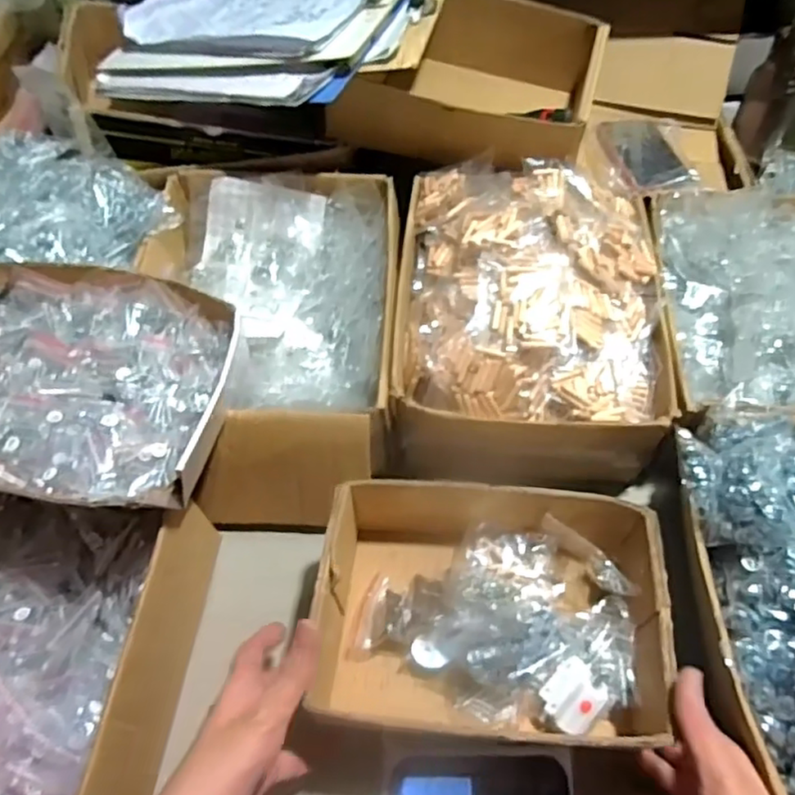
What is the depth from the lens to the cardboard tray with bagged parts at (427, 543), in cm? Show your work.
Edge pixels: (310, 613), (671, 613)
Actual size across the line of sight ≈ 28.2 cm
Size in pixels = 671 − 310 = 361 px
Focal length ≈ 640 px
Distance = focal length × actual size ÷ size in pixels = 640 × 28.2 ÷ 361 = 50.0 cm
